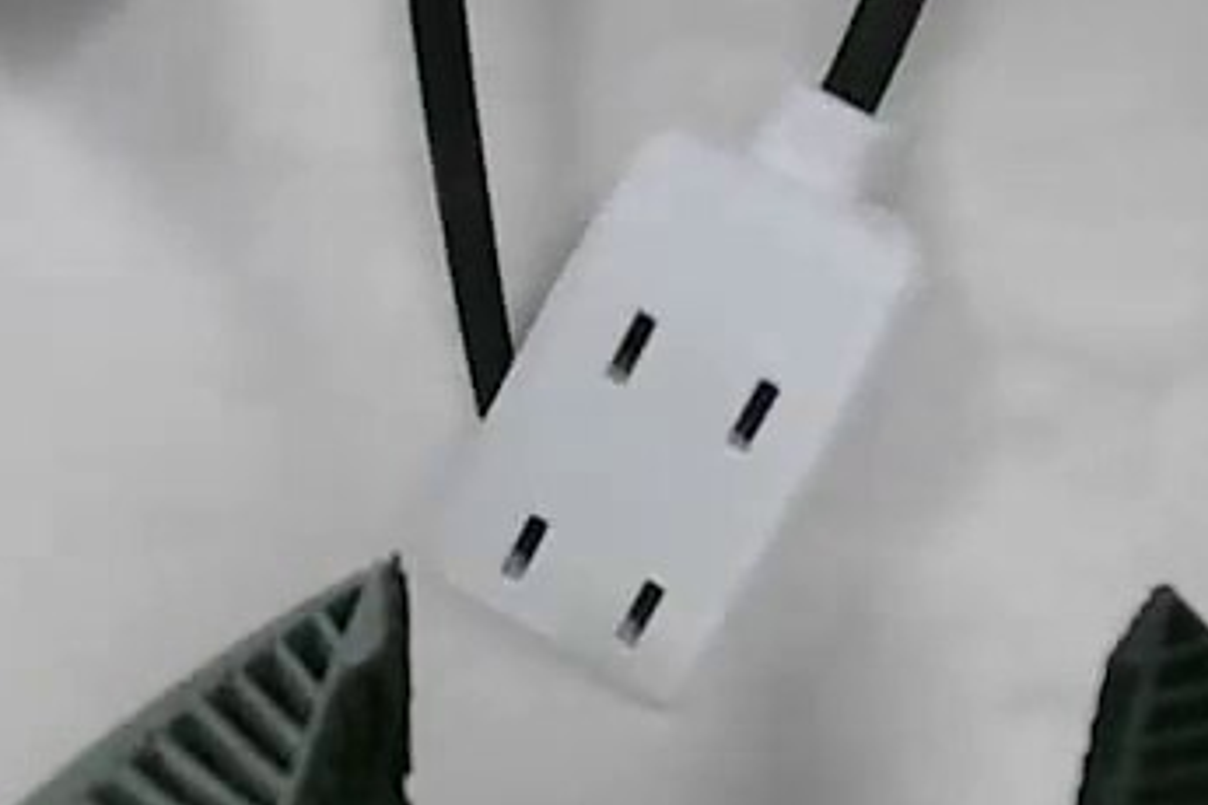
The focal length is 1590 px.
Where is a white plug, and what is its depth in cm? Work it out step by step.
Pixel: (716, 323)
Edges: (555, 292), (821, 448)
Size in pixels = √((821 − 555)² + (448 − 292)²) = 308 px
Actual size ≈ 2.6 cm
Depth = focal length × actual size / size in pixels = 1590 × 2.6 / 308 = 13.4 cm
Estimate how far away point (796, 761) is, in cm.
15.8
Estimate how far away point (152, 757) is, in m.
0.10
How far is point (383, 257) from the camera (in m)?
0.15
